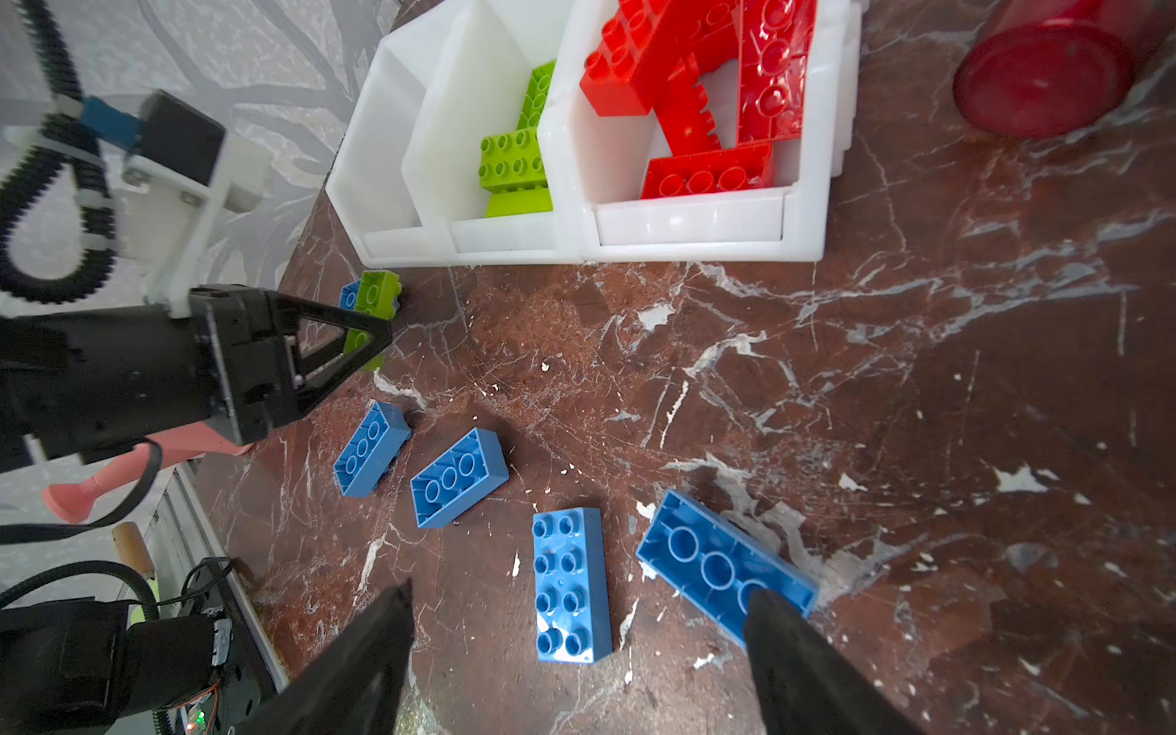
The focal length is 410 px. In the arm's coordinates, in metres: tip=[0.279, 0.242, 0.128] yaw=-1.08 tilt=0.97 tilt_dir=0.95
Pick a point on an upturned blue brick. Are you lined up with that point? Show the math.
Upturned blue brick: pixel (726, 560)
Going straight down, the gripper lands at: (697, 576)
Gap right in the image ≈ 0.011 m
Gap up in the image ≈ 0.006 m
Image right, in the arm's axes = (cos(yaw), sin(yaw)) = (cos(-1.08), sin(-1.08)) = (0.471, -0.882)
Image up, in the arm's axes = (-sin(yaw), cos(yaw)) = (0.882, 0.471)
Move = gap right · image right + gap up · image up = 0.011 · (0.471, -0.882) + 0.006 · (0.882, 0.471) = (0.010, -0.007) m
Goal = tip + move = (0.279, 0.242) + (0.010, -0.007) = (0.289, 0.235) m
Distance to move = √(0.010² + (-0.007)²) = 0.012 m
Lined up (within 0.02 m)? 0.012 < 0.02, so yes
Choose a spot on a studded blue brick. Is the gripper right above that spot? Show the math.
Studded blue brick: pixel (572, 585)
Going straight down, the gripper lands at: (697, 576)
Gap right in the image ≈ -0.061 m
Gap up in the image ≈ -0.005 m
Image right, in the arm's axes = (cos(yaw), sin(yaw)) = (cos(-1.08), sin(-1.08)) = (0.471, -0.882)
Image up, in the arm's axes = (-sin(yaw), cos(yaw)) = (0.882, 0.471)
Move = gap right · image right + gap up · image up = -0.061 · (0.471, -0.882) + (-0.005) · (0.882, 0.471) = (-0.033, 0.051) m
Goal = tip + move = (0.279, 0.242) + (-0.033, 0.051) = (0.246, 0.293) m
Distance to move = √((-0.033)² + 0.051²) = 0.061 m
Lined up (within 0.02 m)? 0.061 ≥ 0.02, so no
